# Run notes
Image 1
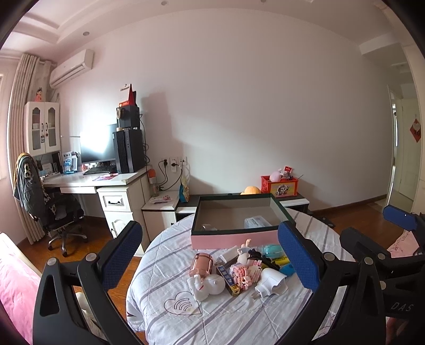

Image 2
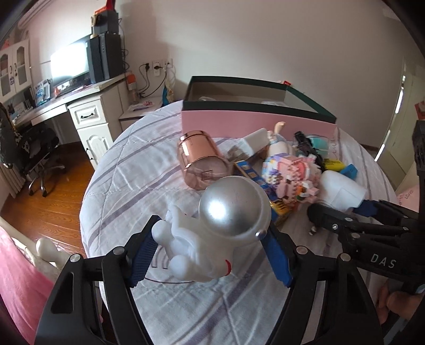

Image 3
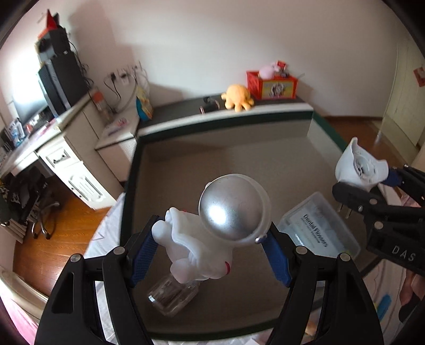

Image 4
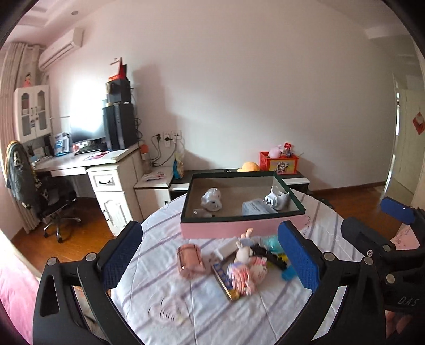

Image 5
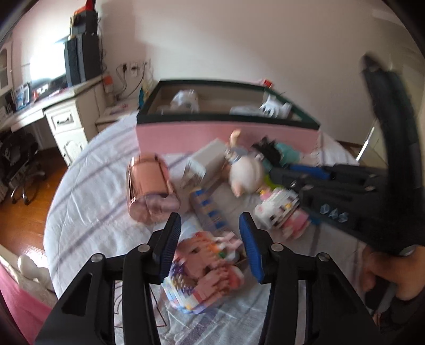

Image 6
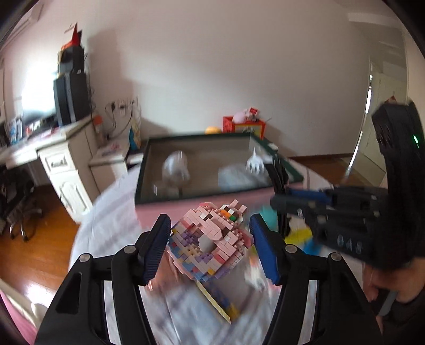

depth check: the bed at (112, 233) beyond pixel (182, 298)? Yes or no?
Yes.
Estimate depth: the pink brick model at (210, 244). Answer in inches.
About 4.0 inches.
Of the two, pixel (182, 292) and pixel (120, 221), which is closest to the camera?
Going with pixel (182, 292).
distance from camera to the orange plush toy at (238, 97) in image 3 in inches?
About 35.0 inches.
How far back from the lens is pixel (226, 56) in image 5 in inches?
Roughly 42.7 inches.
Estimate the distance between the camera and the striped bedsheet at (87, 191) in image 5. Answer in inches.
I'd say 6.1 inches.
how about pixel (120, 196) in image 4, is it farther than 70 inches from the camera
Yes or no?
No.
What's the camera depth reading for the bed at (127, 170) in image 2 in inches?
It's roughly 7.4 inches from the lens.
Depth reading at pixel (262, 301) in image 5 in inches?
About 3.6 inches.
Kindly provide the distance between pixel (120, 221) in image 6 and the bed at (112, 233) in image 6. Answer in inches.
Around 1.2 inches, point to point.
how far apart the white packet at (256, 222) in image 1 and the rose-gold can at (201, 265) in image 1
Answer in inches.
Just about 8.8 inches.
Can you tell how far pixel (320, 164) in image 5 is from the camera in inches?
Around 9.1 inches.
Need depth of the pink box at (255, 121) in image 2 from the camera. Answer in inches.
I'd say 9.2 inches.
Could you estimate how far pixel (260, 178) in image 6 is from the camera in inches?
It's 11.8 inches away.
